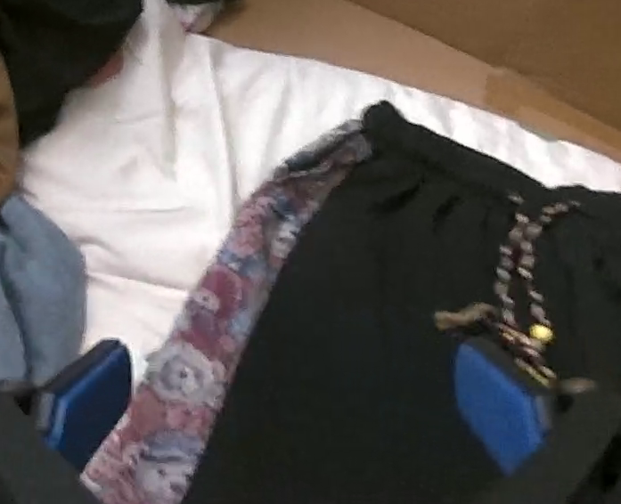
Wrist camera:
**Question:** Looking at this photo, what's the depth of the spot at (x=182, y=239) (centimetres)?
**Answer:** 42.6 centimetres

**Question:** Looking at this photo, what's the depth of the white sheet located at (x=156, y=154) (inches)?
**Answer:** 17.7 inches

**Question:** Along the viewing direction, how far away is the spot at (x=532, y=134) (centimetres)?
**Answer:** 55.9 centimetres

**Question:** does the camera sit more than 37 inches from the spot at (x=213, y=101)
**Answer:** no

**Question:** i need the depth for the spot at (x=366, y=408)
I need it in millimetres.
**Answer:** 381 millimetres

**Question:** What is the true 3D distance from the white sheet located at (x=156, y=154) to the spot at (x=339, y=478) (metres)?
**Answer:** 0.252 metres

